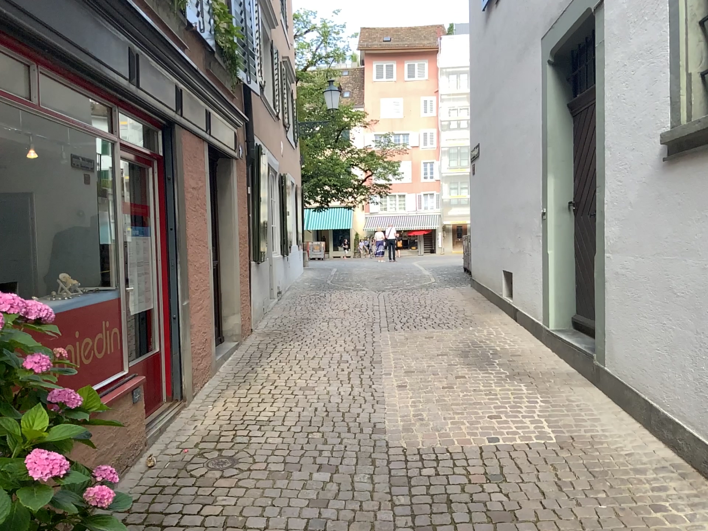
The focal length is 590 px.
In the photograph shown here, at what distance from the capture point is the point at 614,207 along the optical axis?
4.28 metres

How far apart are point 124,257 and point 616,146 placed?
3445 mm

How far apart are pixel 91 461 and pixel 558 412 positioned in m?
3.03

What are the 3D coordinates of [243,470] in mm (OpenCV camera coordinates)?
(-592, 1156, 3330)

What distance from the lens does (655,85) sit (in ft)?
11.9

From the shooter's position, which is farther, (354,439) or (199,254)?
(199,254)

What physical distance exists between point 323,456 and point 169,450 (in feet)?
3.10

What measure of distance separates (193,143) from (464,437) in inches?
123

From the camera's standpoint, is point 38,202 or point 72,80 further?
point 38,202

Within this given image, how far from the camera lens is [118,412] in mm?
3291

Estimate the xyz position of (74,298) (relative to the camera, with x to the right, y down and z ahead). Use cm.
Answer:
(-154, 19, 331)

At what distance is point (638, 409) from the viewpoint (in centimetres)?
388

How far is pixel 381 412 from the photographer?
430 cm

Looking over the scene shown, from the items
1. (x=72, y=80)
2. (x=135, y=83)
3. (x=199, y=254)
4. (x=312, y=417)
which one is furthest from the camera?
(x=199, y=254)

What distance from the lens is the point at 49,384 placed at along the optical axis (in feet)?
5.52

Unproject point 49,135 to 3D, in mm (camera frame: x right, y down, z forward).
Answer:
(-2203, -962, 4348)

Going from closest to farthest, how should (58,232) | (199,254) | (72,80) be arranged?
(72,80) → (58,232) → (199,254)

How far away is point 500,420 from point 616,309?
3.92ft

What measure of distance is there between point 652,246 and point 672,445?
3.88 feet

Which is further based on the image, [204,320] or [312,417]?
[204,320]

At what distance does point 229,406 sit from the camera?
443cm

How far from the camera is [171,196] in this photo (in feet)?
14.5

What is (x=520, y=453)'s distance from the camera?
3.47 meters
